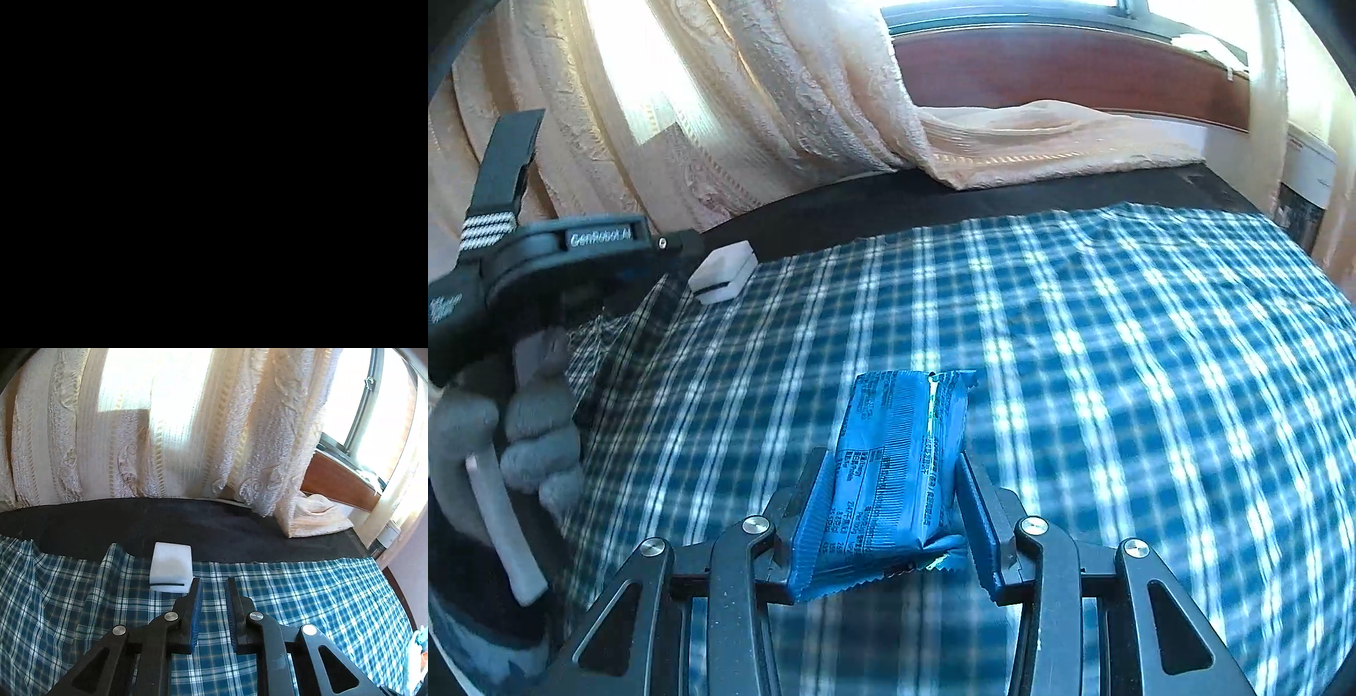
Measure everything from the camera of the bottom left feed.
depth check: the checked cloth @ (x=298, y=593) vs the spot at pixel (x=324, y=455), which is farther the spot at pixel (x=324, y=455)
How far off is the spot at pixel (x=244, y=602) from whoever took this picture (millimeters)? 90 mm
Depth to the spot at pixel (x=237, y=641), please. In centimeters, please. 6.3 cm
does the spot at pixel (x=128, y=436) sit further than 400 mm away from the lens no
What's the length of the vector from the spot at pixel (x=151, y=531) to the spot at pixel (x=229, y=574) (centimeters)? 12.7 cm
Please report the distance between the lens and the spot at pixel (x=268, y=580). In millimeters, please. 225 mm
